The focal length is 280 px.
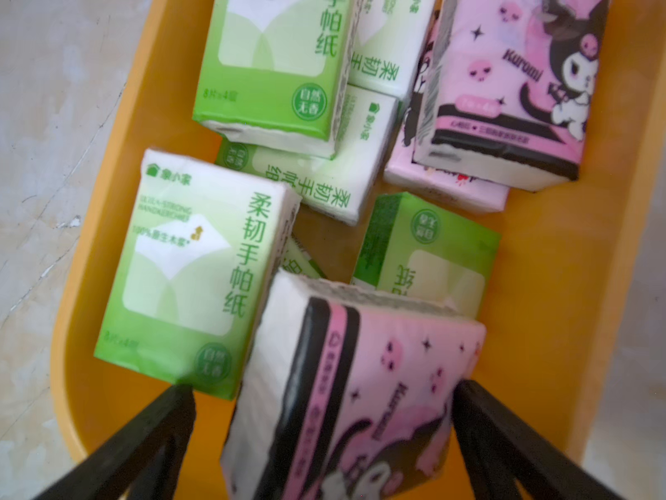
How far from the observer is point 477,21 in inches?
3.95

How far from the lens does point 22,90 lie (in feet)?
0.564

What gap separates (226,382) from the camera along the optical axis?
9.2 cm

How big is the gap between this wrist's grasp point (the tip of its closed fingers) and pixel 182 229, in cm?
7.4

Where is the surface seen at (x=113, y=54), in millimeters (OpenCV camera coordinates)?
(-142, -117, 170)

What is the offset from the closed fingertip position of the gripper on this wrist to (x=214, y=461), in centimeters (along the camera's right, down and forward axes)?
(-3.9, 2.3, 0.5)

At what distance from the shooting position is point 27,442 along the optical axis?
15.8 cm

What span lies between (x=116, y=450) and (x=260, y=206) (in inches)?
2.81

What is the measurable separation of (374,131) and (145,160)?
0.093 meters

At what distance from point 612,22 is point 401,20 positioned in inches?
3.00

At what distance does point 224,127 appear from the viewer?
0.110m

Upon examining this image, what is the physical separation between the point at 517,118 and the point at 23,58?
0.948 feet

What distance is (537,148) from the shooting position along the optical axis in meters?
0.098

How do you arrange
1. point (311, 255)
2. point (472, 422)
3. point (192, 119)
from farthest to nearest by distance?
point (311, 255) > point (192, 119) > point (472, 422)

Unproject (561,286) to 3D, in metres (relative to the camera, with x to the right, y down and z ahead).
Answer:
(0.076, 0.012, 0.099)

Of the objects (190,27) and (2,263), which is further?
(2,263)

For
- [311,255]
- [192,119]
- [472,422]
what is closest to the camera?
[472,422]

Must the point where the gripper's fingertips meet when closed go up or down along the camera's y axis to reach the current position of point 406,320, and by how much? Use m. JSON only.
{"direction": "up", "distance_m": 0.032}

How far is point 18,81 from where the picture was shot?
0.565ft

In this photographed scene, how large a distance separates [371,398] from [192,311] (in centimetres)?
6.4

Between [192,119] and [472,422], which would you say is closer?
[472,422]

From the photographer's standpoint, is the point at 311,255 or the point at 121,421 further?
the point at 311,255

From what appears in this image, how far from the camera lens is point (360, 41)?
127 millimetres

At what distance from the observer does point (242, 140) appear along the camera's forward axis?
0.122m

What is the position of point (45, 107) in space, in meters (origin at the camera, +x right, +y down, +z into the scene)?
(-0.188, -0.087, 0.171)

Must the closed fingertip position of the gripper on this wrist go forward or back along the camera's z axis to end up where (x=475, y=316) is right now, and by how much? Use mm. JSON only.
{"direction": "forward", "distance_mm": 30}

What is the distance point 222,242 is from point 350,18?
0.089 m
